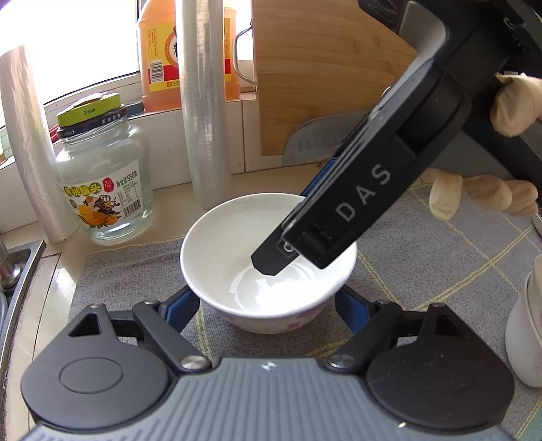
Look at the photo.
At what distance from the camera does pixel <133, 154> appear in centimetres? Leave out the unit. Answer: 21.9
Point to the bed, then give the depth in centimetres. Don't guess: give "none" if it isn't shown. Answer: none
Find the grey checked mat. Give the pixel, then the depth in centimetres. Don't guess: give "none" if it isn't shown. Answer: <135, 271>, 20.6 cm
